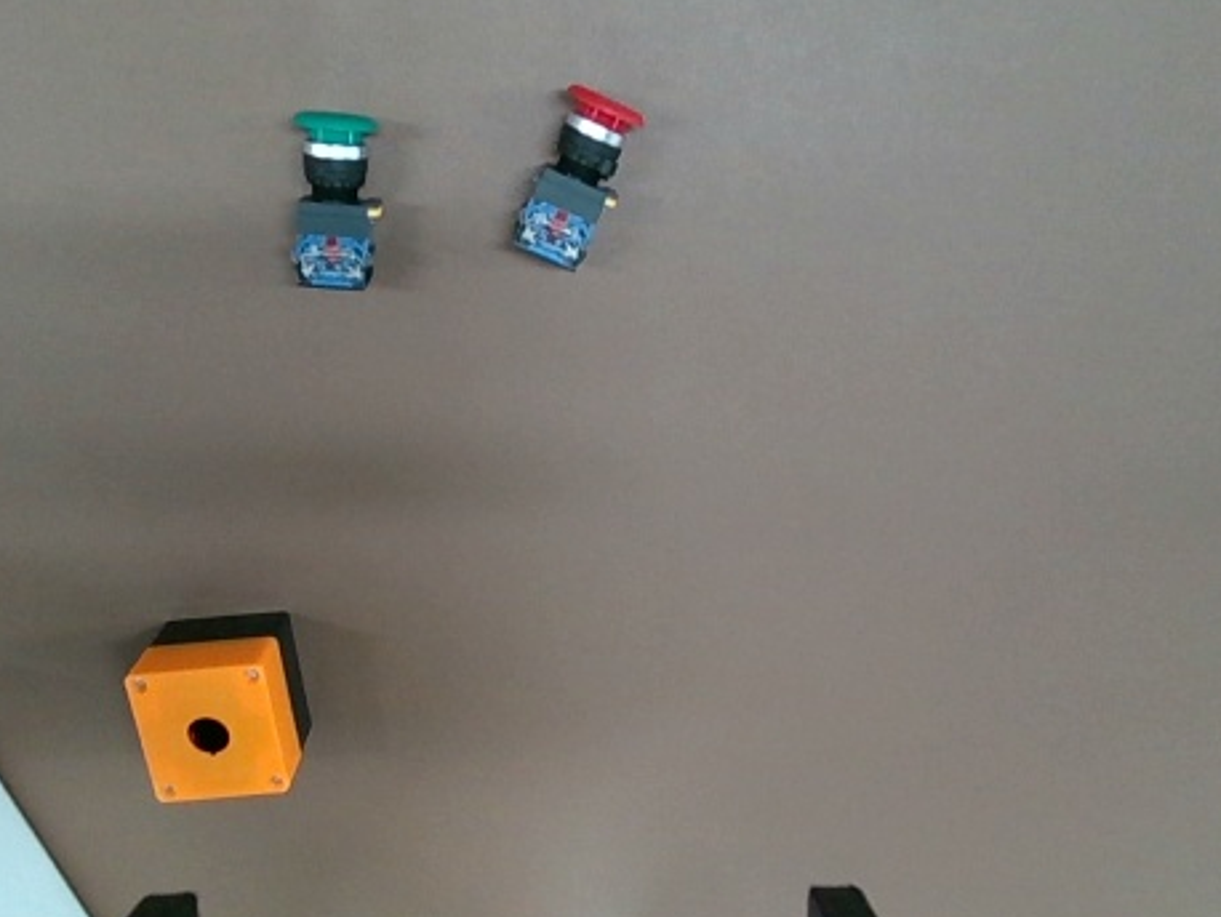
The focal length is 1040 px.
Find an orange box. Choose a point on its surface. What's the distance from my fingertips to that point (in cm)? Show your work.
Where the fingertips would meet: at (506, 907), depth ≈ 16.4 cm
Orange box: at (214, 686), depth ≈ 52.5 cm
Forward = object depth − fingertip depth = 52.5 − 16.4 = 36.1 cm
Right of the fingertips ≈ -17.2 cm
Down from the fingertips ≈ 1.9 cm
Total distance = √(forward² + right² + down²) = √(36.1² + (-17.2)² + 1.9²) = 40.0 cm
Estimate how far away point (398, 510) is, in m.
0.559
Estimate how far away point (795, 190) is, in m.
0.503
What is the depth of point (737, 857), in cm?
65.1
